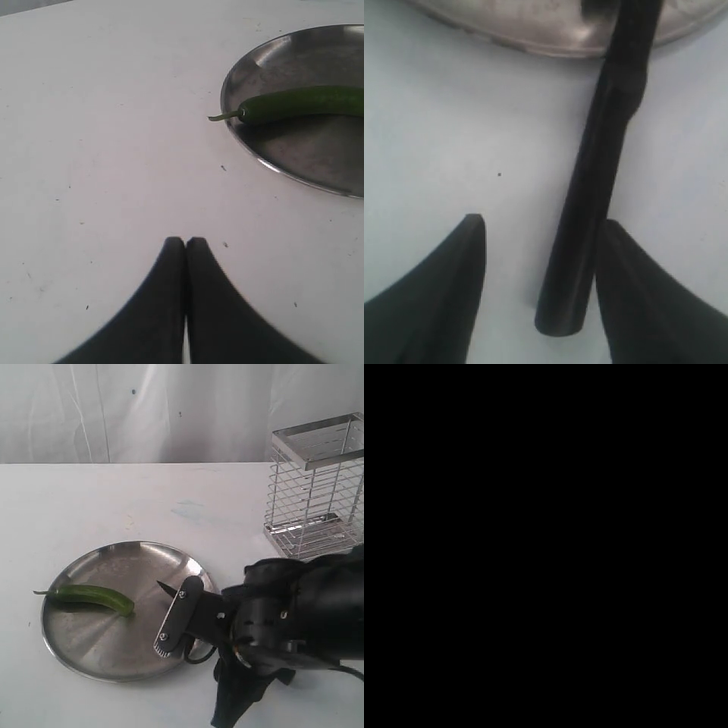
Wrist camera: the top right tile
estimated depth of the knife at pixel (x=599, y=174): 16.5 centimeters
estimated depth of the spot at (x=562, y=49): 15.8 centimeters
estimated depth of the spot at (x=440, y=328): 7.5 centimeters
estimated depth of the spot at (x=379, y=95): 14.3 centimeters
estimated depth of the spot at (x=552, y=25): 15.5 centimeters
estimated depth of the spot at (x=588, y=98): 17.7 centimeters
